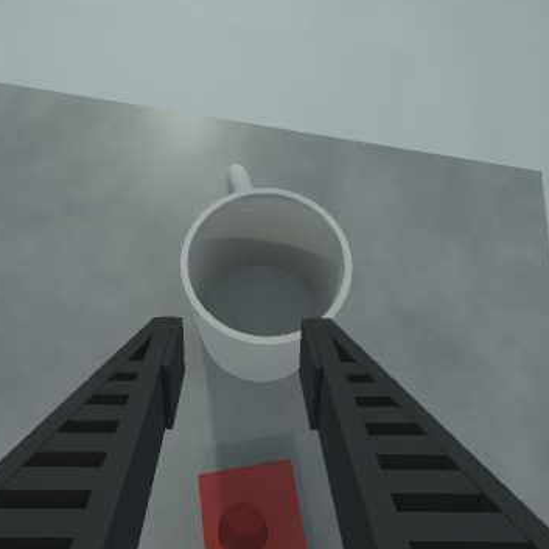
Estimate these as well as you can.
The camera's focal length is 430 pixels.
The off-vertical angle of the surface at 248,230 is 0°.
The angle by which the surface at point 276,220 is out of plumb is 0°.
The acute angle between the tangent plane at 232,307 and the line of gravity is 90°.
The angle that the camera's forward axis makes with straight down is 23°.
